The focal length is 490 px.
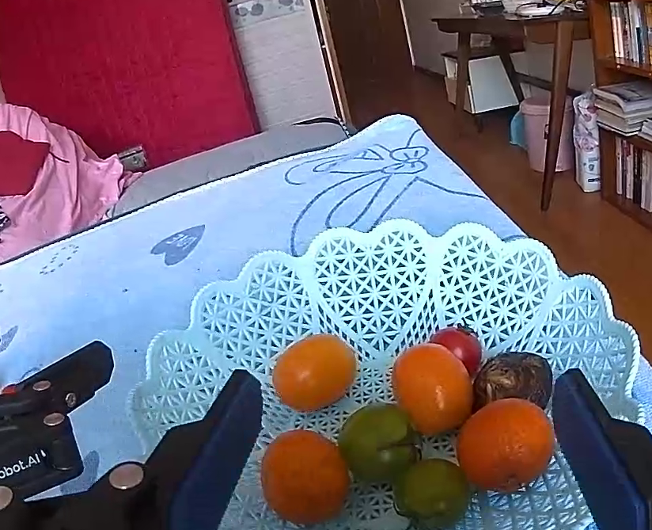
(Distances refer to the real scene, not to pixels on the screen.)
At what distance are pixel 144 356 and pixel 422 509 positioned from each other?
0.810ft

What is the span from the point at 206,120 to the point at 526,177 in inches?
79.78

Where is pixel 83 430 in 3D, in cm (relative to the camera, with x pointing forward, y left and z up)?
(29.0, 16.9, -11.1)

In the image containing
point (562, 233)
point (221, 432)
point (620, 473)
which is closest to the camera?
point (620, 473)

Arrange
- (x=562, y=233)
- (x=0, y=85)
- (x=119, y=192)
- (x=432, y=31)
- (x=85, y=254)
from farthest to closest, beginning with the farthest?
(x=432, y=31), (x=0, y=85), (x=119, y=192), (x=562, y=233), (x=85, y=254)

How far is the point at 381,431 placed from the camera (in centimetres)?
18.6

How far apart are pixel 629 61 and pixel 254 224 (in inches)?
61.15

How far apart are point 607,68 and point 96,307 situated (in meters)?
1.75

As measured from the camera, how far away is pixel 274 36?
3159mm

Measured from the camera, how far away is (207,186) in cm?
61.7

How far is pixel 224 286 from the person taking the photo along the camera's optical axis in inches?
10.39

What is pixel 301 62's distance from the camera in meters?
3.27

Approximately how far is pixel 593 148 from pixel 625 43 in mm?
471

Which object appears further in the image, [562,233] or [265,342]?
[562,233]

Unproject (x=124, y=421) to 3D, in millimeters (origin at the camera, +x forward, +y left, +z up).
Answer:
(288, 134, -101)

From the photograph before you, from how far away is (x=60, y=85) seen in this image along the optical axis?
9.320 feet

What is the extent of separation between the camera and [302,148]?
1.92m

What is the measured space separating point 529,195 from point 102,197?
1.87 meters

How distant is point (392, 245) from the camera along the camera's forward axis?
28.1cm

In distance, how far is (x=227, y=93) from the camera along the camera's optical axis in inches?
117.29

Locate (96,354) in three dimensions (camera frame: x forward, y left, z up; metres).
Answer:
(0.184, 0.096, -0.037)

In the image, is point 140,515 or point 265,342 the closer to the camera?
point 140,515

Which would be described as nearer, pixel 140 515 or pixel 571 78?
pixel 140 515
